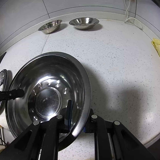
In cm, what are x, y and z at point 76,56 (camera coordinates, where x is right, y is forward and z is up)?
(-0.8, 19.5, 6.4)

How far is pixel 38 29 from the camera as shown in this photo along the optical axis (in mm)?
276

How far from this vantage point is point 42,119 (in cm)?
12.7

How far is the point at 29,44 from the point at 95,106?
1.272 feet

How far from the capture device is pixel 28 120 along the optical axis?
0.400 feet

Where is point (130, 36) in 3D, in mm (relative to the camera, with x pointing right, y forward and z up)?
(214, 228, 182)

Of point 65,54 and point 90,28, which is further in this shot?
point 90,28

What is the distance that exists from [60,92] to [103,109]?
0.296ft

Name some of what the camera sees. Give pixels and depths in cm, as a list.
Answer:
- counter (117, 61): 17.3 cm

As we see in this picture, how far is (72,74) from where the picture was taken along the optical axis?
13.4cm

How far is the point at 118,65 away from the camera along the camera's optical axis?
167 mm

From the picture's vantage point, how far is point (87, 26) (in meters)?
0.247

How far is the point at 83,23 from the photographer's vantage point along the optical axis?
0.922ft

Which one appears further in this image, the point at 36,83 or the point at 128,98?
the point at 36,83

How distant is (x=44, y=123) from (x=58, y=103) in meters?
0.071

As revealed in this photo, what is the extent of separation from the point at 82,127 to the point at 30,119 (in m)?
0.131

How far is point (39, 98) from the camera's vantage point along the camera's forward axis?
14.9 cm

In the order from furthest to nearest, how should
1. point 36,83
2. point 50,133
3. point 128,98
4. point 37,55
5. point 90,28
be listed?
point 90,28 → point 37,55 → point 36,83 → point 128,98 → point 50,133
